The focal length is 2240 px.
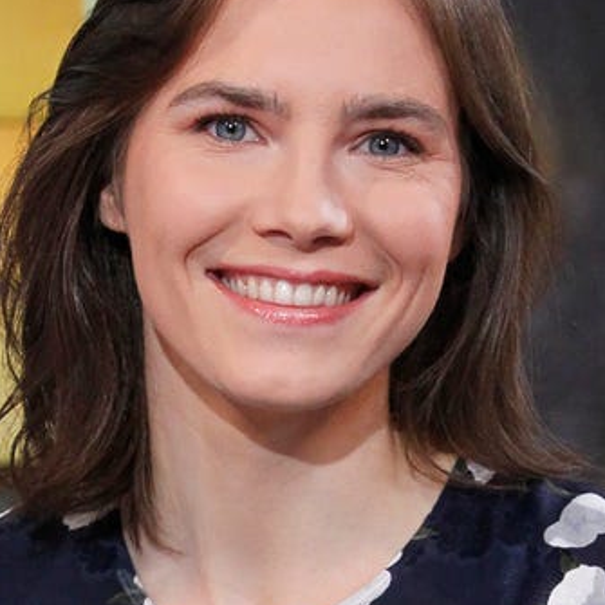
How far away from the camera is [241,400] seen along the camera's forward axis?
1762mm

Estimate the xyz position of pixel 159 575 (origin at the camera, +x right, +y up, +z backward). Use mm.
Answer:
(-123, -235, -1927)

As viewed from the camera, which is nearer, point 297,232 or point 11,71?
point 297,232

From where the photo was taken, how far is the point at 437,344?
1.97 metres

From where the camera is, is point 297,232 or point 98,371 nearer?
point 297,232

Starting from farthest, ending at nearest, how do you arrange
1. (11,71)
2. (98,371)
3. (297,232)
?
(11,71)
(98,371)
(297,232)

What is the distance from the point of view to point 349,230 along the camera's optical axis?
1.72 metres

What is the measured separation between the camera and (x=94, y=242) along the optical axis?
202 cm

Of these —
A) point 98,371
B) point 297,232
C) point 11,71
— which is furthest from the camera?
point 11,71

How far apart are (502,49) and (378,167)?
0.16m

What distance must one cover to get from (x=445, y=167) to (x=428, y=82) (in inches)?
2.7

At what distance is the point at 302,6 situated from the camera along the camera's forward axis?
1750 millimetres

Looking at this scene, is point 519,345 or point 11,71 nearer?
point 519,345

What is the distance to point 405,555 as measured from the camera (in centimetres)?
184

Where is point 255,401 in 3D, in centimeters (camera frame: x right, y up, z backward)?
(-4, -8, -175)

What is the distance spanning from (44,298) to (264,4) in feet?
1.33

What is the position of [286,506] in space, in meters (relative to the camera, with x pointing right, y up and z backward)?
(-0.01, -0.17, -1.85)

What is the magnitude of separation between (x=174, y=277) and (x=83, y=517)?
12.0 inches

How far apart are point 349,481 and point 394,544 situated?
65 mm

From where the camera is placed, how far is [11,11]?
8.34m

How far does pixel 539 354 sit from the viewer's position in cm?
496

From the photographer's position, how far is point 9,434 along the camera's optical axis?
222 cm

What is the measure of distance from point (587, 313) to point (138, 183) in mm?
3289
